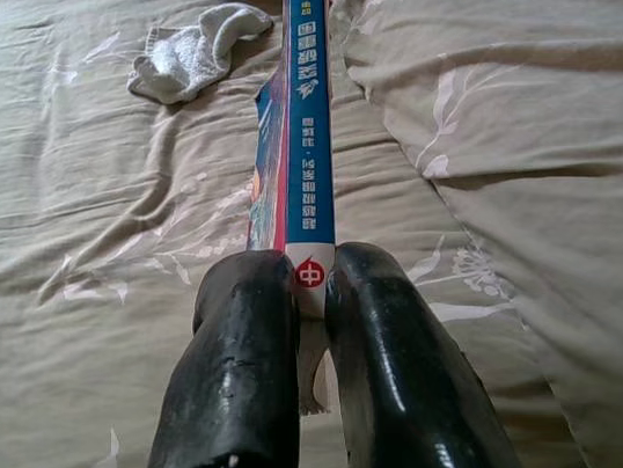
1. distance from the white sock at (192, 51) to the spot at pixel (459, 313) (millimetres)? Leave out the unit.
477
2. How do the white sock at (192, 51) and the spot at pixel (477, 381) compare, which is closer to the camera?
spot at pixel (477, 381)
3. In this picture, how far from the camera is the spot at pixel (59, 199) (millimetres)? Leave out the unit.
495
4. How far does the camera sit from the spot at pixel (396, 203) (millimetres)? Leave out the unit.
436
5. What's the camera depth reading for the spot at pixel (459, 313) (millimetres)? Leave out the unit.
356
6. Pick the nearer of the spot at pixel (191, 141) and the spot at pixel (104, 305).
spot at pixel (104, 305)
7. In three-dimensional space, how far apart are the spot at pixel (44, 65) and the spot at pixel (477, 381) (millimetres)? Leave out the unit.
778
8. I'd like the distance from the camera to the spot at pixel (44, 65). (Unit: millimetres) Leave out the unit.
662
